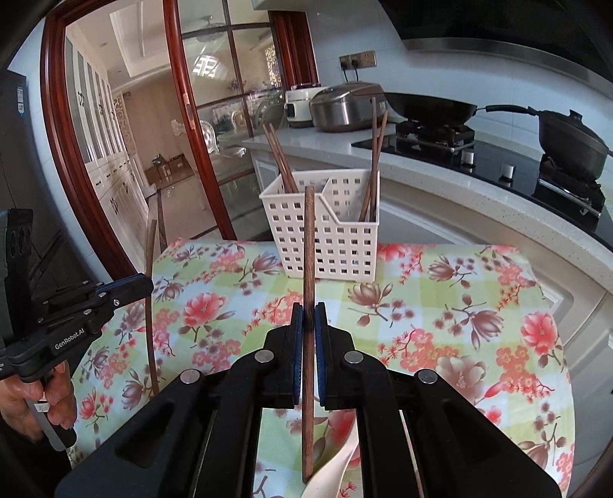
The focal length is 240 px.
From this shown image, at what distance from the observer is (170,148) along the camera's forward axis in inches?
180.35

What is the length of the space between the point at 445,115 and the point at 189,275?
0.735 metres

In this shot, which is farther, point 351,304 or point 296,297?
point 296,297

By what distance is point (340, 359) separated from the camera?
80 millimetres

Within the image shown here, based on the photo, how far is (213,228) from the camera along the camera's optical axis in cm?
215.8

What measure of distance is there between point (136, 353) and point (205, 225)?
7.134ft

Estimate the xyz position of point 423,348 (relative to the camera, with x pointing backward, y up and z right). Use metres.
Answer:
(-0.240, -0.113, 0.137)

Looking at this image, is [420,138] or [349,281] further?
[420,138]

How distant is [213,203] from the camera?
1345 mm

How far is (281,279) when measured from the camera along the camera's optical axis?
1.235 ft

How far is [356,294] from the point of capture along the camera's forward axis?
0.328 meters

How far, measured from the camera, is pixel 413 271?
0.343m

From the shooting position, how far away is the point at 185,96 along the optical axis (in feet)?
3.048

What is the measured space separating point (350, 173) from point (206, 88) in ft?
4.117

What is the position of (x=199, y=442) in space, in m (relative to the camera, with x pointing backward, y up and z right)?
(-0.048, -0.057, -0.033)

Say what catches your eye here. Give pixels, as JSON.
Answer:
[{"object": "white spoon", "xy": [333, 467]}]

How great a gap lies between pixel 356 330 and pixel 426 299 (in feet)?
0.364

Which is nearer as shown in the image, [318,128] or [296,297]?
[296,297]
